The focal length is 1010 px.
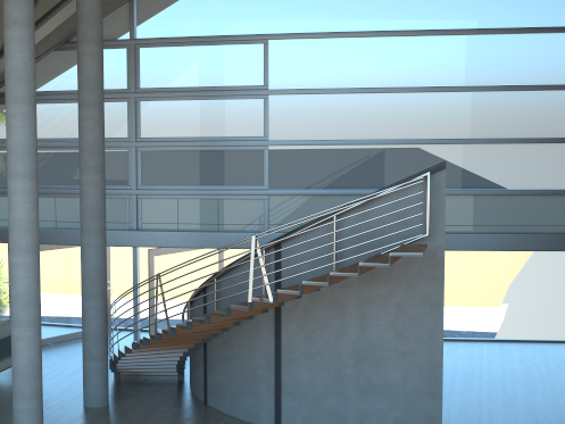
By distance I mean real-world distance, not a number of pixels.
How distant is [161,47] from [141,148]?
187 centimetres

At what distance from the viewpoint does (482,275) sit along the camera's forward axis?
29.5 meters

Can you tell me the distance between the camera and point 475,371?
17.4 metres

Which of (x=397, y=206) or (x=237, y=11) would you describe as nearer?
(x=397, y=206)

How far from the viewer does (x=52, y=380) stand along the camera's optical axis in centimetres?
1625

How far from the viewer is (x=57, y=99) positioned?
1866 cm

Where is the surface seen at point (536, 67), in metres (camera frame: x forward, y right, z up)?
(17.78, 4.28, 2.45)

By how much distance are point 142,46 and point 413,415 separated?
8.85 meters

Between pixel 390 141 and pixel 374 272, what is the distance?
5515 millimetres

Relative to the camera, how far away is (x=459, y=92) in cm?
1782

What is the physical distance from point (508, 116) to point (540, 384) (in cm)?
459

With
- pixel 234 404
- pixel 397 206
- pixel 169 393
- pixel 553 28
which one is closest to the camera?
pixel 397 206

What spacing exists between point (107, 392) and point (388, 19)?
26.4 ft

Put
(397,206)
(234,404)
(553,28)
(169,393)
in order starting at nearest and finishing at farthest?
1. (397,206)
2. (234,404)
3. (169,393)
4. (553,28)

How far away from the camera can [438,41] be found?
17770 millimetres

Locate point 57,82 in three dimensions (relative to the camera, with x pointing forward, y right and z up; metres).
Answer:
(18.67, -4.22, 2.44)

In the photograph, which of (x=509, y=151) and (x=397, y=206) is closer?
(x=397, y=206)

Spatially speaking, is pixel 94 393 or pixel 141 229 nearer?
pixel 94 393

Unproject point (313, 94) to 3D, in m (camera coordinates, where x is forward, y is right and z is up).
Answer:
(17.91, 0.53, 2.05)

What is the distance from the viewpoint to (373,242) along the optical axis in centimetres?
1273

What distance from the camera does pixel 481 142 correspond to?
17.8 meters

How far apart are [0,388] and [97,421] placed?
259cm

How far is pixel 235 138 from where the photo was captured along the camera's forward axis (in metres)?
18.1
